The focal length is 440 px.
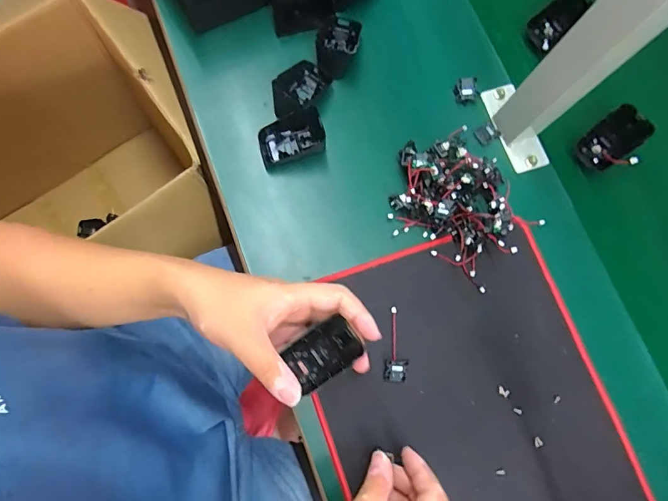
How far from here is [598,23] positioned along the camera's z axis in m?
0.336

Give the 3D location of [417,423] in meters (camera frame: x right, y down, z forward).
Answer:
(0.077, 0.164, 0.420)

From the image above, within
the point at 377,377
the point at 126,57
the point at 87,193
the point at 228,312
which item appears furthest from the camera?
the point at 87,193

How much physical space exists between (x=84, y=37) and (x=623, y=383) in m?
0.839

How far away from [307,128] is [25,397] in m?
0.344

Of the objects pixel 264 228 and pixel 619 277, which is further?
pixel 619 277

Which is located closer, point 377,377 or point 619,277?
point 377,377

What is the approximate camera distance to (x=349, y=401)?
0.407 metres

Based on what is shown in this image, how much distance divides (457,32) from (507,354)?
355mm

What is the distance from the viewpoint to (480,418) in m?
0.427

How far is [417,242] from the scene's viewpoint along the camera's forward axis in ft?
1.501

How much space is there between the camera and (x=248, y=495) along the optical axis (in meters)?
0.524

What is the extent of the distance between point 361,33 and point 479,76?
0.139m

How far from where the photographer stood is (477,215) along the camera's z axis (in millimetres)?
447

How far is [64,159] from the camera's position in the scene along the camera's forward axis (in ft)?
2.776

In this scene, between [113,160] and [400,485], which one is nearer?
[400,485]

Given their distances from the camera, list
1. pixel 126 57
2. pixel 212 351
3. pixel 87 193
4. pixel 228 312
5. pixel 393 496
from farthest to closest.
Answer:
pixel 87 193 → pixel 126 57 → pixel 212 351 → pixel 393 496 → pixel 228 312

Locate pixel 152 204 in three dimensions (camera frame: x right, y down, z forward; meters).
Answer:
(-0.246, -0.062, 0.570)

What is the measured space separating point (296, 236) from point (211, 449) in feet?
0.765

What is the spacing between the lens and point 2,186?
2.587 ft

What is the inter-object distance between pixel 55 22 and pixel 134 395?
1.910 feet

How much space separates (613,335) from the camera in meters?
0.443

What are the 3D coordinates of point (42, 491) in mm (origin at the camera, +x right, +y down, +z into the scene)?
(-161, 133, 228)
